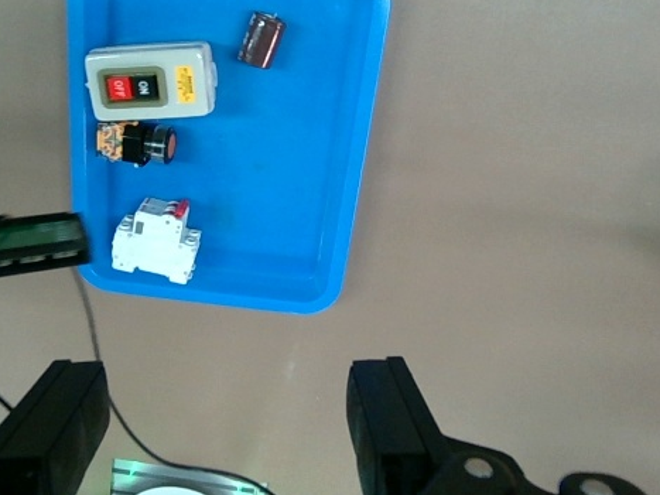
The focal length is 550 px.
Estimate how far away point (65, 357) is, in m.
0.620
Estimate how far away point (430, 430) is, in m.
0.120
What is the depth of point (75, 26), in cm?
45.4
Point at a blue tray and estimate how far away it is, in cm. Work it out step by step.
Location: (266, 169)
Opposite edges: (69, 107), (367, 140)
Apparent size = √((367 − 69)² + (140 − 107)²) = 300 px
True size ≈ 26.2 cm
Depth = focal length × true size / apparent size = 550 × 26.2 / 300 = 48.0 cm
